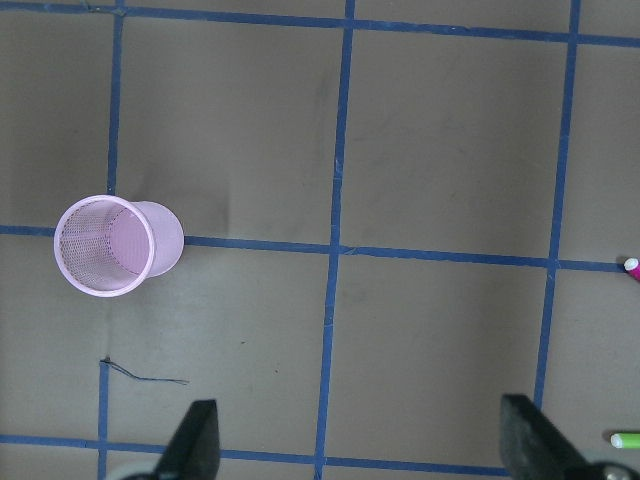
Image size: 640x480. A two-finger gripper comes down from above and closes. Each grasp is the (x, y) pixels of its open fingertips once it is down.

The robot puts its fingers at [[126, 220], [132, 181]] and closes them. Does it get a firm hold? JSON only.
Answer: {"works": true}

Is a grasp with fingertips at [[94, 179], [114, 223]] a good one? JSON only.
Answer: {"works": true}

